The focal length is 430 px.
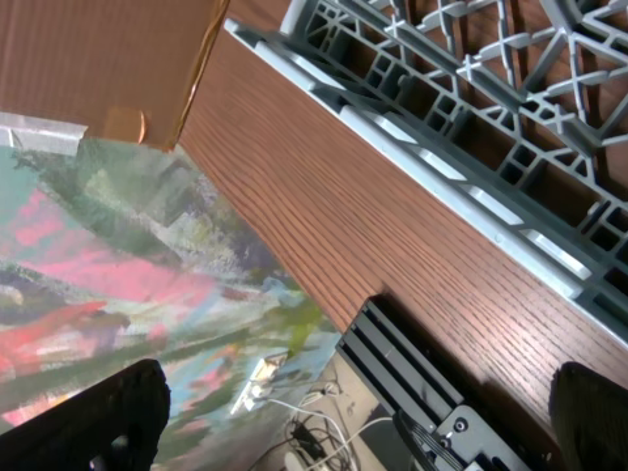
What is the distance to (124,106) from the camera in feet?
1.682

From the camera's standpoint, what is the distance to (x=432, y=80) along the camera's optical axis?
0.302 metres

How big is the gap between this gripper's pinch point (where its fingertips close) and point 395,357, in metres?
0.243

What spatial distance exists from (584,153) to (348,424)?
4.871 feet

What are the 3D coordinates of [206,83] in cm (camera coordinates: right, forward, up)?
(-12.9, 52.7, 18.4)

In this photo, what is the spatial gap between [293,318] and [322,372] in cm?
52.3

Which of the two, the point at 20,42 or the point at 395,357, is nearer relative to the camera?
the point at 395,357

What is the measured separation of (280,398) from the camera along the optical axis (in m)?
1.446

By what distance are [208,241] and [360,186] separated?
0.440 meters

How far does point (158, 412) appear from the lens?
0.098 m

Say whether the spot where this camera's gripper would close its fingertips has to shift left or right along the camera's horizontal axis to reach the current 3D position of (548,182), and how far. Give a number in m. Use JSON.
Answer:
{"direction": "right", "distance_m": 0.140}

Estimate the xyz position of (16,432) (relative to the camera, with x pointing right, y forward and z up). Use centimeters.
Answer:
(-4.4, 6.7, -2.9)

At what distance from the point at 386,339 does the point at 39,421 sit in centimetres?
28.4

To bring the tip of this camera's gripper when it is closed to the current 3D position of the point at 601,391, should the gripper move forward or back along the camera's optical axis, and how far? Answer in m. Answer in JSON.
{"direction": "back", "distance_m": 0.022}

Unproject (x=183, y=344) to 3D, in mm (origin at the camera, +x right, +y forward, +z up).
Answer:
(-267, 910, -227)

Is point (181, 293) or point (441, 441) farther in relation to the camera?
point (181, 293)

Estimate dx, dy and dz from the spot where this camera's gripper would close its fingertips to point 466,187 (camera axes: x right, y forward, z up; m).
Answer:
(0.073, 0.124, 0.059)

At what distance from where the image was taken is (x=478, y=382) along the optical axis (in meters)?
0.298

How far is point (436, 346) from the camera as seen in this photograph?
12.65 inches

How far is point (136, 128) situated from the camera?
53.8 cm

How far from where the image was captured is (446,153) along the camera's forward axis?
0.264 meters

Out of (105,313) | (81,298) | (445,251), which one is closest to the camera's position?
(445,251)

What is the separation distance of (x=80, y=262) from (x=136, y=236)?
8.0 cm

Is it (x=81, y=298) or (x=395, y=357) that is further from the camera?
(x=81, y=298)

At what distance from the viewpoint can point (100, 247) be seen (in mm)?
632

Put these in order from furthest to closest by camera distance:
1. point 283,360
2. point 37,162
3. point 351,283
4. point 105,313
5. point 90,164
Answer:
point 283,360 > point 105,313 > point 90,164 > point 37,162 > point 351,283

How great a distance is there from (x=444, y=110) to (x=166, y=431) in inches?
43.97
